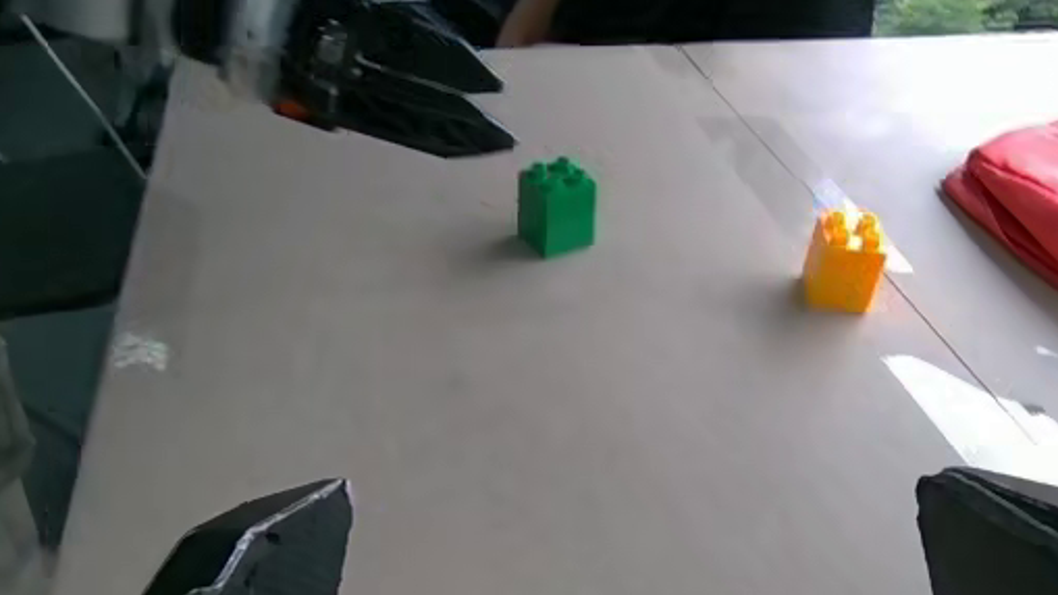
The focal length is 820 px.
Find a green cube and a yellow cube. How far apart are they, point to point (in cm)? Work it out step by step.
Green cube: pixel (560, 194), depth ≈ 41.7 cm
Yellow cube: pixel (844, 256), depth ≈ 39.1 cm
Offset in the image plane ≈ 14.2 cm
Depth offset = 41.7 - 39.1 = 2.6 cm
Distance = sqrt(offset in the image plane^2 + depth offset^2) = sqrt(14.2^2 + 2.6^2) = 14.4 cm
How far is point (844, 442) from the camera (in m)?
0.34
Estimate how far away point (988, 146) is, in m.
0.50
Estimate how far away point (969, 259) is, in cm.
45.0
